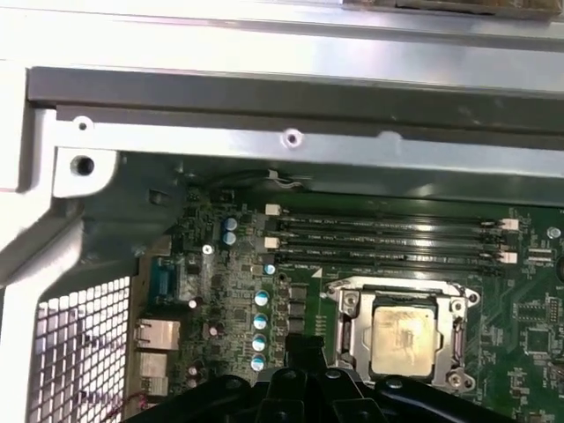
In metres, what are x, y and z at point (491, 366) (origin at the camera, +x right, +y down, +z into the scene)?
(0.139, 0.099, 0.228)

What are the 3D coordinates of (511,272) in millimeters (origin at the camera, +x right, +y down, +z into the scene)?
(154, 38, 230)

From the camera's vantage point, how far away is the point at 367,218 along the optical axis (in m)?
0.229

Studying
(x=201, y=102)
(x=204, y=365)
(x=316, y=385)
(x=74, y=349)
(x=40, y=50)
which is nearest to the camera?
(x=201, y=102)

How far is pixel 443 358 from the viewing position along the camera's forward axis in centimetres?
22.0

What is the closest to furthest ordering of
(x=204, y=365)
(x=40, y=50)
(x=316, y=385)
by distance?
(x=316, y=385) < (x=204, y=365) < (x=40, y=50)

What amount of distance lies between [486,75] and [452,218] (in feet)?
0.391

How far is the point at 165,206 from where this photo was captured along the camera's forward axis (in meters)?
0.160

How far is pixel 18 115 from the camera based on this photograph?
8.2 centimetres

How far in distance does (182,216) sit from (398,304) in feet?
0.495

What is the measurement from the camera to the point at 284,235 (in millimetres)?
225

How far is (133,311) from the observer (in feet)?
0.646

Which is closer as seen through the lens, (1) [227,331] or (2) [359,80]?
(1) [227,331]

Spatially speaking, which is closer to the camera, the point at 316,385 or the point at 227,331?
the point at 316,385

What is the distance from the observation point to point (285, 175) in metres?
0.197

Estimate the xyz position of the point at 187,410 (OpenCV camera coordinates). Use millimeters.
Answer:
(-26, 55, 97)

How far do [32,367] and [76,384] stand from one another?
5.6cm

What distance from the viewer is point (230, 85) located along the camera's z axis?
0.082m

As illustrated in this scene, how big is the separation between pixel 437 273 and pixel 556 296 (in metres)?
0.082

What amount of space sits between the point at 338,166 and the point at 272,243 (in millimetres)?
131

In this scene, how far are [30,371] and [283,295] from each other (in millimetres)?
149

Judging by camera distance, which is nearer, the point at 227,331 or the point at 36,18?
the point at 227,331

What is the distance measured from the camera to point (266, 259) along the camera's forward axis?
0.212 meters
